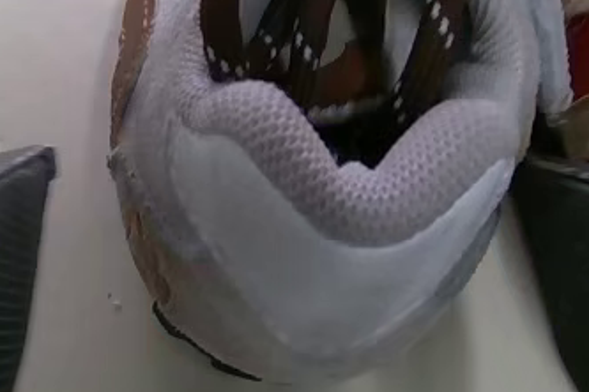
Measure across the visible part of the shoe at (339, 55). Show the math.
Actual span ≈ 6.0 cm
Edge pixels: (120, 54), (564, 58)
Apparent span = √((564 - 120)² + (58 - 54)²) = 444 px
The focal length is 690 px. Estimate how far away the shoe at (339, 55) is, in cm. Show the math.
Depth = focal length · actual span / apparent span = 690 · 6.0 / 444 = 9.3 cm
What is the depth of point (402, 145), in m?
0.076
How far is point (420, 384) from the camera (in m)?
0.110
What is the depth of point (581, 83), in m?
0.106
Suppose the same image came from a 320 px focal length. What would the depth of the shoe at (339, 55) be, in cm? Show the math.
Depth = focal length · actual span / apparent span = 320 · 6.0 / 444 = 4.3 cm
